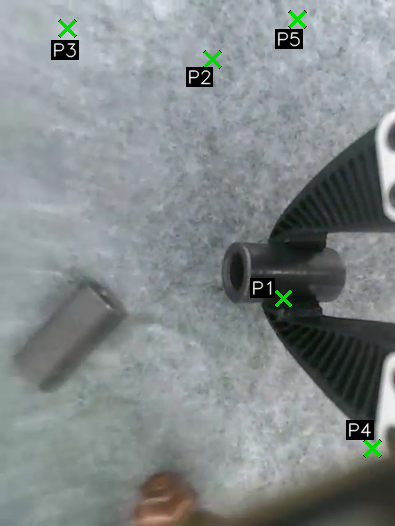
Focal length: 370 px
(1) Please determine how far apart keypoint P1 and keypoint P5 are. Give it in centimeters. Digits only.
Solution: 10.6
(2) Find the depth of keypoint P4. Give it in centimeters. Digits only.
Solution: 13.9
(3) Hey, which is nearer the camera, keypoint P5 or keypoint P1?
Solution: keypoint P1
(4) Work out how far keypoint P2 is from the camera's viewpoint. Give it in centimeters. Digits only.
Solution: 13.5
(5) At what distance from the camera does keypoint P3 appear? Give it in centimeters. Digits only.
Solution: 12.9
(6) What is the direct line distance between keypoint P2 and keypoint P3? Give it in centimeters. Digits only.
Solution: 5.1
